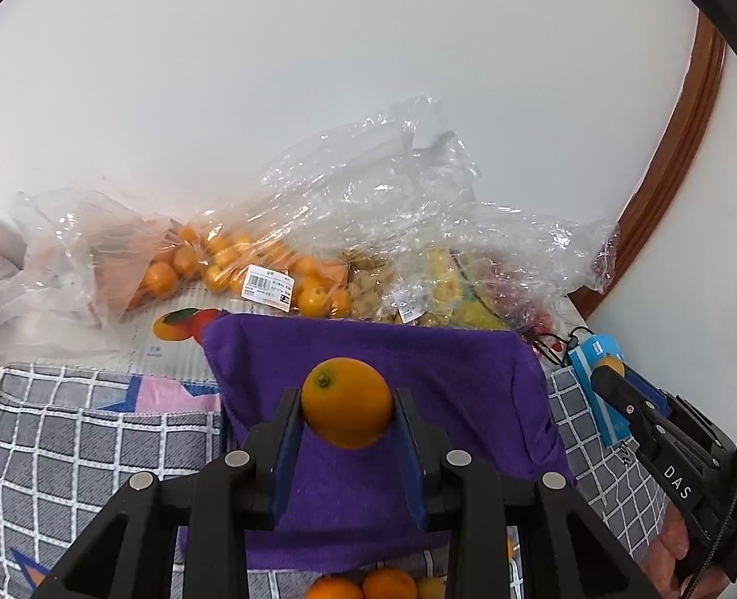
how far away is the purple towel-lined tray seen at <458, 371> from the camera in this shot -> Approximately 0.347 m.
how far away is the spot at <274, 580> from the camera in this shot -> Approximately 0.161 m.
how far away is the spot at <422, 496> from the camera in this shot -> Approximately 0.066 m.
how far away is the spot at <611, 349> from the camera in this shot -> Approximately 0.369 m.
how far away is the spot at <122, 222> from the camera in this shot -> Approximately 0.215 m.
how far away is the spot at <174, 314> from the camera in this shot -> Approximately 0.294 m.
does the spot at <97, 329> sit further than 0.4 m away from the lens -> Nope.
